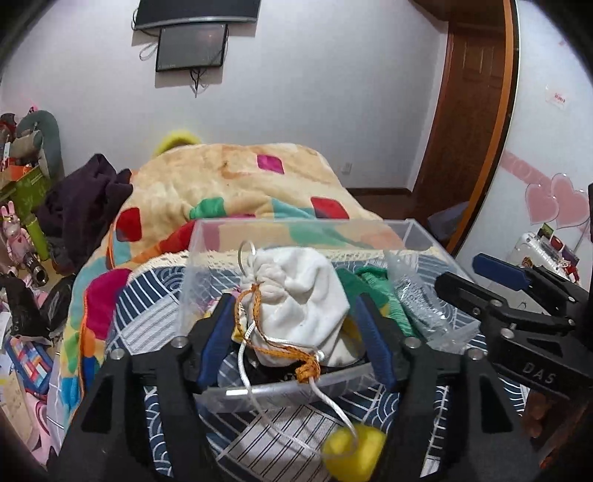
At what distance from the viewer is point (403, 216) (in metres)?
1.85

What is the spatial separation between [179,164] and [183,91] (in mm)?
829

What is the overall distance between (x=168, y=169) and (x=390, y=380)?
2.323 ft

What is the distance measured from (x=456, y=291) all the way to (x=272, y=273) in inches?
4.61

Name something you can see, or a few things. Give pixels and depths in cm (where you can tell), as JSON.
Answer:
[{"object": "yellow block", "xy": [355, 457]}, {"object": "clear plastic box", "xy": [419, 230]}, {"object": "white drawstring pouch", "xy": [300, 293], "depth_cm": 14.0}, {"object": "colourful blanket", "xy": [222, 185], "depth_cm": 56.7}]

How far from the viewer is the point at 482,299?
96 mm

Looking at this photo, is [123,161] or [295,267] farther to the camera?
[123,161]

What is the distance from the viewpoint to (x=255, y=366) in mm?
157

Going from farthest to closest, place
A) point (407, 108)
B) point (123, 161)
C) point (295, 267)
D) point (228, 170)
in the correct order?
point (407, 108), point (123, 161), point (228, 170), point (295, 267)

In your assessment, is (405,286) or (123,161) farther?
(123,161)

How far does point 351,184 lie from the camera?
1930mm

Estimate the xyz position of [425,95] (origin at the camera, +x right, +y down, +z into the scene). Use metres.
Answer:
(1.207, -1.354, 1.577)

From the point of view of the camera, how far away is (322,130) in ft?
4.97

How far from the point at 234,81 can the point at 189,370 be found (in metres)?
1.47

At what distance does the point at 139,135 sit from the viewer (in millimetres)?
1042

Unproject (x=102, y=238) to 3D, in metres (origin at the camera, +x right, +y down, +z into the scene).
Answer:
(-0.501, -0.003, 0.430)

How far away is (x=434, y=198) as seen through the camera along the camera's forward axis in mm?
1880

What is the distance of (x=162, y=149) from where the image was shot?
114.6 cm
